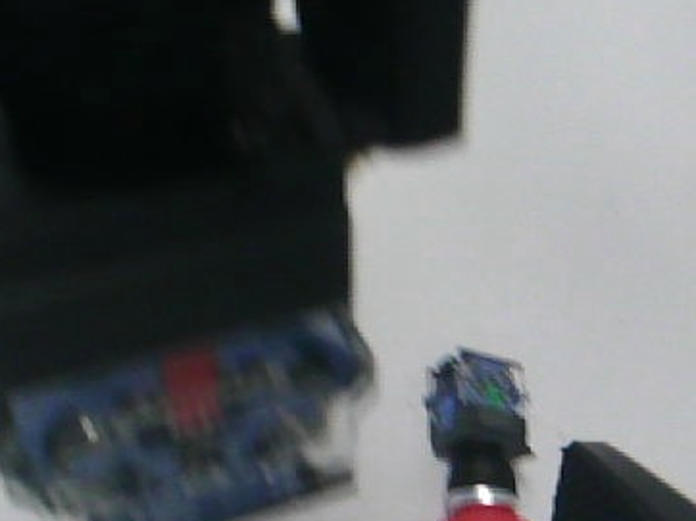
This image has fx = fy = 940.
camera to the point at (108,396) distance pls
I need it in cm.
Maybe 7.8 cm.
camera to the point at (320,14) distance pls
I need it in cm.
Maybe 8.0 cm.
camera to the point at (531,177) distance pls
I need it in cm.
Maybe 51.3 cm.
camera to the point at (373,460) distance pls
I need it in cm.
Maybe 40.4 cm.
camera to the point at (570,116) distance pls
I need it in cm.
Maybe 54.6 cm.
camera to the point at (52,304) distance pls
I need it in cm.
Maybe 7.2 cm.
